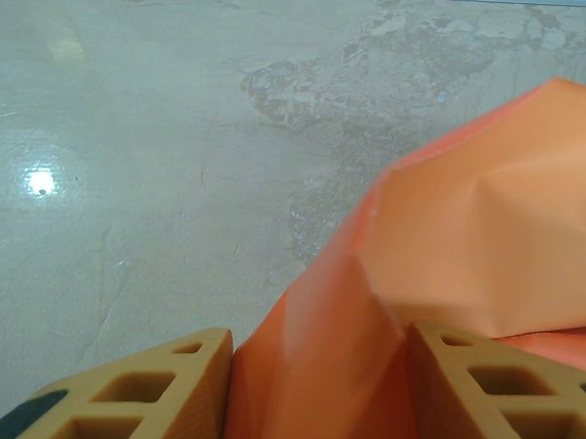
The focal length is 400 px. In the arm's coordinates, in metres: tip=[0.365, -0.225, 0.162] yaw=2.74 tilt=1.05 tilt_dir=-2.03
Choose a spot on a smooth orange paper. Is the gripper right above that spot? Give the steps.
Smooth orange paper: at (522, 195)
Spot straight below the gripper: (318, 342)
Gap right in the image ~ 0.048 m
Gap up in the image ~ 0.031 m
Image right, in the arm's axes = (cos(yaw), sin(yaw)) = (cos(2.74), sin(2.74)) = (-0.920, 0.391)
Image up, in the arm's axes = (-sin(yaw), cos(yaw)) = (-0.391, -0.920)
Move = gap right * image right + gap up * image up = 0.048 * (-0.920, 0.391) + 0.031 * (-0.391, -0.920) = (-0.056, -0.010) m
Target = tip + move = (0.365, -0.225) + (-0.056, -0.010) = (0.309, -0.235) m
Distance to move = sqrt((-0.056)**2 + (-0.010)**2) = 0.057 m
Lined up (within 0.02 m)? 0.057 >= 0.02, so no
